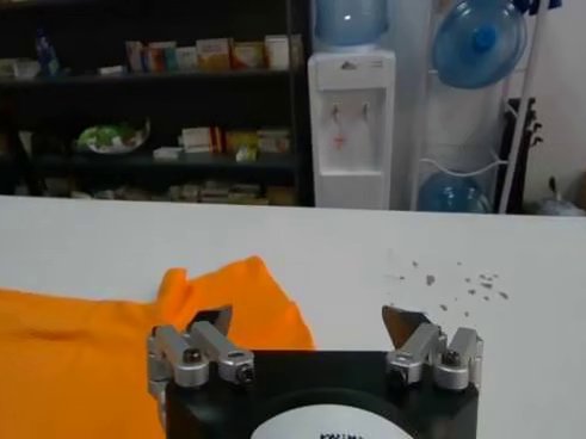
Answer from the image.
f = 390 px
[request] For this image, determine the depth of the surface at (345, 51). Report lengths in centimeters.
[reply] 140.6
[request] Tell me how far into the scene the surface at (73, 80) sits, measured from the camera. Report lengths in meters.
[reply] 1.736
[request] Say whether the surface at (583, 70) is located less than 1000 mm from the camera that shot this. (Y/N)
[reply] N
